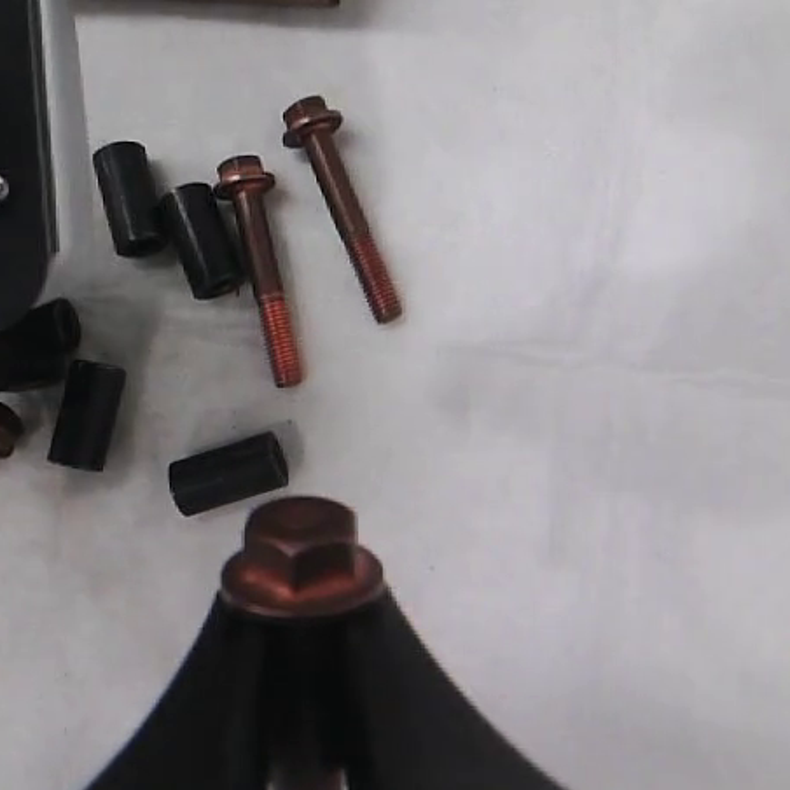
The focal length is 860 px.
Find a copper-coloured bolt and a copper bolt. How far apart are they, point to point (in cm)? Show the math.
Copper-coloured bolt: at (313, 123), depth ≈ 26.9 cm
Copper bolt: at (243, 179), depth ≈ 26.8 cm
Difference across the image ≈ 2.8 cm
Depth difference = 26.9 - 26.8 = 0.1 cm
Total distance = √(difference across the image² + depth difference²) = √(2.8² + 0.1²) = 2.8 cm
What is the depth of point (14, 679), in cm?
28.0
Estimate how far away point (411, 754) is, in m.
0.070
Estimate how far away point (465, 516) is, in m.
0.261
